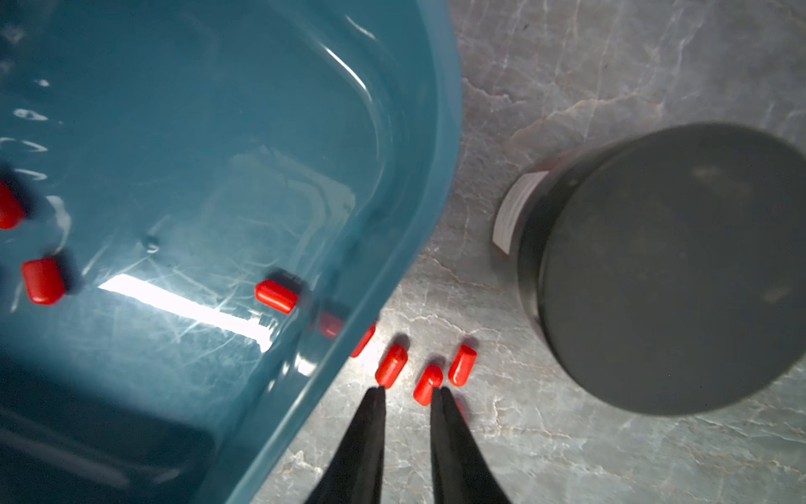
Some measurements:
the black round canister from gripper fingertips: 8.2 cm
